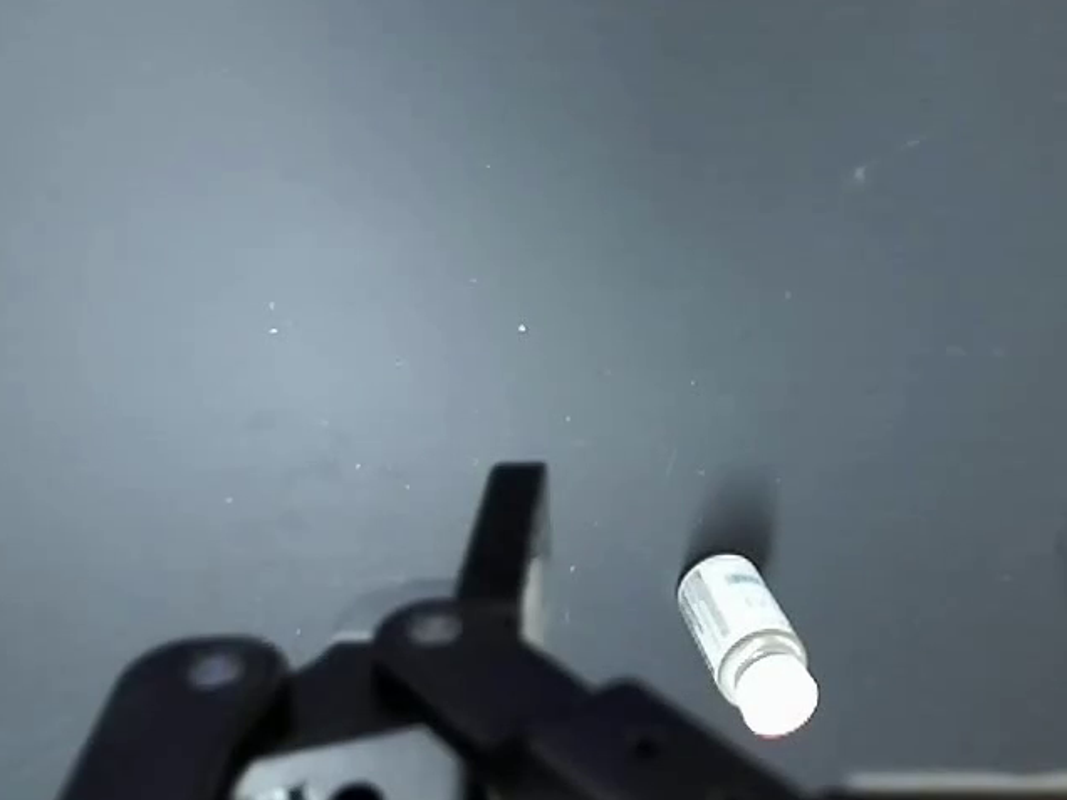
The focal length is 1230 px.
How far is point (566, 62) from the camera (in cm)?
58.4
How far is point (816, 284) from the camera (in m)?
0.670
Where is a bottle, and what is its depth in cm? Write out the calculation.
Location: (745, 641)
Edge pixels: (697, 560), (797, 729)
Span in the image = √((797 - 697)² + (729 - 560)²) = 196 px
Real span ≈ 11.3 cm
Depth = focal length · real span / span in the image = 1230 · 11.3 / 196 = 70.9 cm
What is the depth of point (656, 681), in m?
0.751
